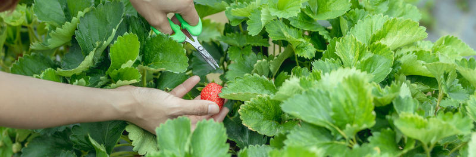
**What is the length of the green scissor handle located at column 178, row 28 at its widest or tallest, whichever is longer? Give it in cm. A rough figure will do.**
I'd say 8 centimetres.

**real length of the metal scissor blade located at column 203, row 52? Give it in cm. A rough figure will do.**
around 7 centimetres

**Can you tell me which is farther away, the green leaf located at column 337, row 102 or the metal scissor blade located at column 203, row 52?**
The metal scissor blade is deeper.

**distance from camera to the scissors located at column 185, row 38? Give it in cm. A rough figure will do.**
About 96 centimetres from the camera.

